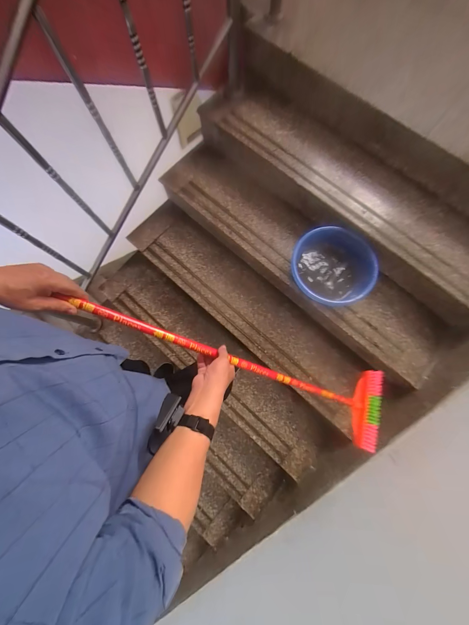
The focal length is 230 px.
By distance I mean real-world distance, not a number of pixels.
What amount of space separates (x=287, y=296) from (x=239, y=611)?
3.501 feet

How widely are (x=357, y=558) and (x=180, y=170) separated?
159.7 cm

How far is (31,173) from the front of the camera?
66.0 cm

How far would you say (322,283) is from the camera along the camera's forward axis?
94.3cm

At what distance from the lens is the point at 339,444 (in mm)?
1016

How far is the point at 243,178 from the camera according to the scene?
99.1 cm

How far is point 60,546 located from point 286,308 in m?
0.997

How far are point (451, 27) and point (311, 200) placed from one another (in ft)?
2.605

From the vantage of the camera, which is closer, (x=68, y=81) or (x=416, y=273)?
(x=68, y=81)

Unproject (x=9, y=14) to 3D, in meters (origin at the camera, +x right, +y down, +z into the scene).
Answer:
(-0.450, -0.595, 0.456)

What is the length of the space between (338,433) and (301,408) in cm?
17.8

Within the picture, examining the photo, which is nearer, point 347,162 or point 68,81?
point 68,81

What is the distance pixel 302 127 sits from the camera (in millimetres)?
910

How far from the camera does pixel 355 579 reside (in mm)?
673

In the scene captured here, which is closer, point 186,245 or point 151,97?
point 151,97

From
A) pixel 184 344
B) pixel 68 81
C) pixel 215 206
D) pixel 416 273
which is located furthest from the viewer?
pixel 215 206

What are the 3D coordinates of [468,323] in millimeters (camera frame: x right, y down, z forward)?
(832, 38, 814)

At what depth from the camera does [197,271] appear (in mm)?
1120

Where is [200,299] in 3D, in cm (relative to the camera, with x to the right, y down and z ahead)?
(-16.1, -6.3, 108.5)

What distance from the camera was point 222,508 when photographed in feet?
4.028

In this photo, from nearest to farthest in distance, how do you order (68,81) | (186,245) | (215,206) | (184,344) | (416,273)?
(184,344) → (68,81) → (416,273) → (215,206) → (186,245)

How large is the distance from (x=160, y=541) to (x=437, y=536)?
2.967 feet

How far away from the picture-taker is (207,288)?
1.106 metres
